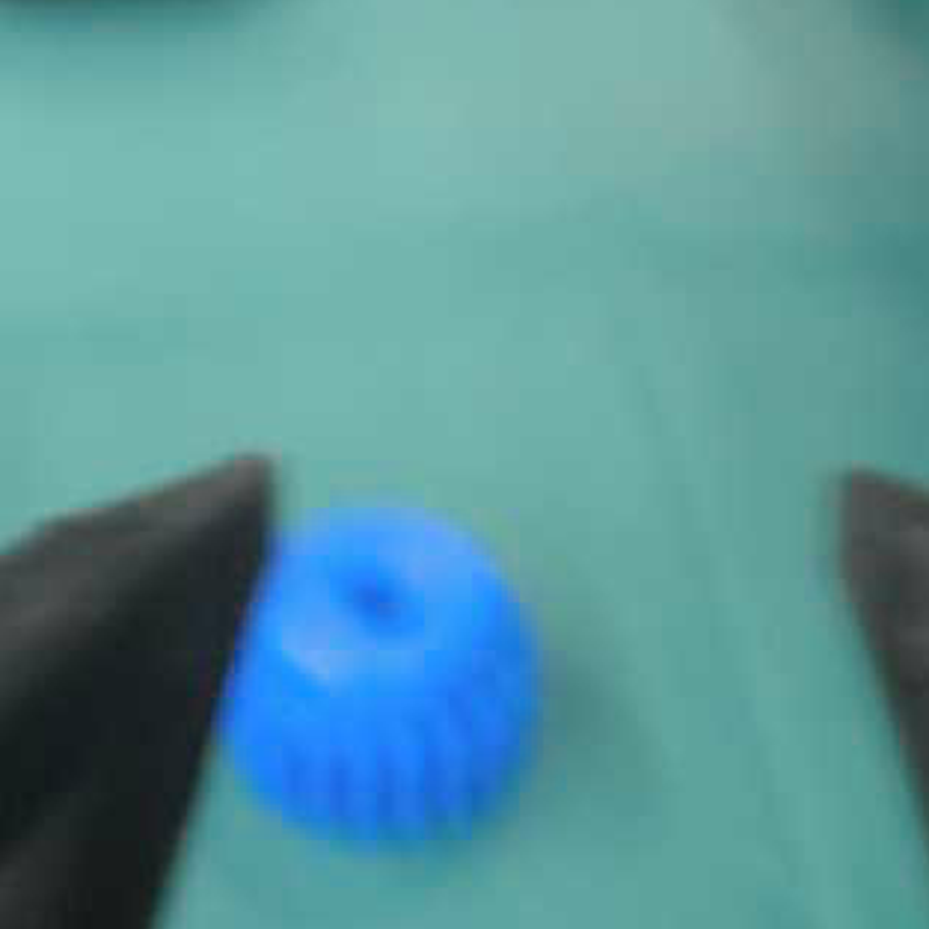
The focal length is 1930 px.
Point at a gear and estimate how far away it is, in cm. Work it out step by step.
Location: (381, 669)
Edges: (370, 837), (395, 508)
Apparent size = √((395 − 370)² + (837 − 508)²) = 330 px
True size ≈ 6.9 cm
Distance from the camera = focal length × true size ÷ apparent size = 1930 × 6.9 ÷ 330 = 40.4 cm
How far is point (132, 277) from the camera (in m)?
0.551
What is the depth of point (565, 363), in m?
0.529
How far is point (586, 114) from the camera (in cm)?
62.8
